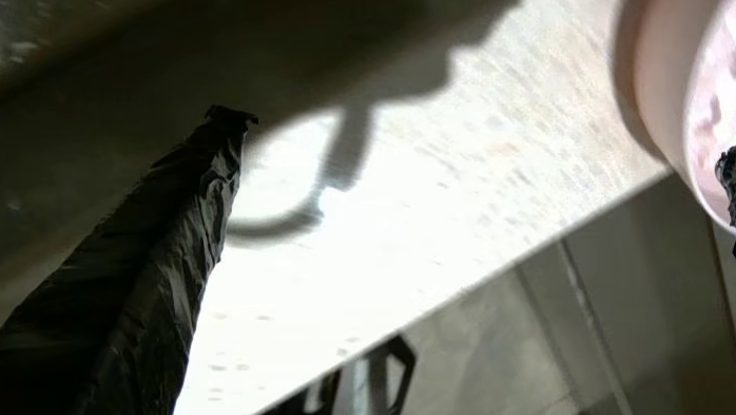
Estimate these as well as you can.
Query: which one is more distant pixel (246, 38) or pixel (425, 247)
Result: Pixel (246, 38).
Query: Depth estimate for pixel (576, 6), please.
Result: 8.9 in.
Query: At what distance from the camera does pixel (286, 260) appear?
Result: 9.1 in.
